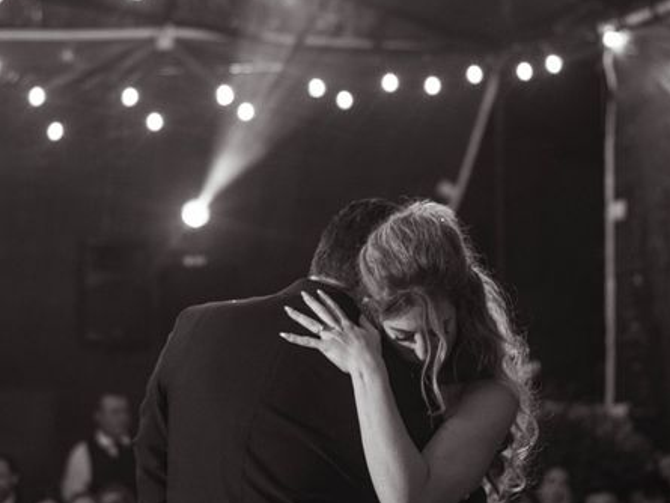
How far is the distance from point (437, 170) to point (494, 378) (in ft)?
25.0

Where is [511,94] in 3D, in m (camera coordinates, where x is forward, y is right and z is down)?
(10.10, 1.08, -0.97)

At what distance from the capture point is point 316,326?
2.42m

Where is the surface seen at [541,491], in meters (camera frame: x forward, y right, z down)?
(7.92, 1.00, 1.16)

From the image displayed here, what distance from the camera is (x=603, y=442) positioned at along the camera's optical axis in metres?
8.48

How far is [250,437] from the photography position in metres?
2.41

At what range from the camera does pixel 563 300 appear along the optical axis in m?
10.2

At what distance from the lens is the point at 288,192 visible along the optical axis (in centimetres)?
995

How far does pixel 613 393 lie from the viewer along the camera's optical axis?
991cm

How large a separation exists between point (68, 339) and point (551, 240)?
309cm

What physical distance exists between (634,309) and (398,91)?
191cm

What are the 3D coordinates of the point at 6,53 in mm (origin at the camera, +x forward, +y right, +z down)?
(8942, -1794, -1082)

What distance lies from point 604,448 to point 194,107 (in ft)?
9.92

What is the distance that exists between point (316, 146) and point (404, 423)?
24.6 feet

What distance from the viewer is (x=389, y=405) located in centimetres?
234

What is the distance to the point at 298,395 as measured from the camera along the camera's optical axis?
242 cm

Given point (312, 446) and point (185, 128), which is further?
point (185, 128)

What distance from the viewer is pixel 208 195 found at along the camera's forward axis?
9843 millimetres

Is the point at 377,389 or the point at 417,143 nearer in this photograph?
the point at 377,389

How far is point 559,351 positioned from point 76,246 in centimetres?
303

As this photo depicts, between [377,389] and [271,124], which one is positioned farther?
[271,124]
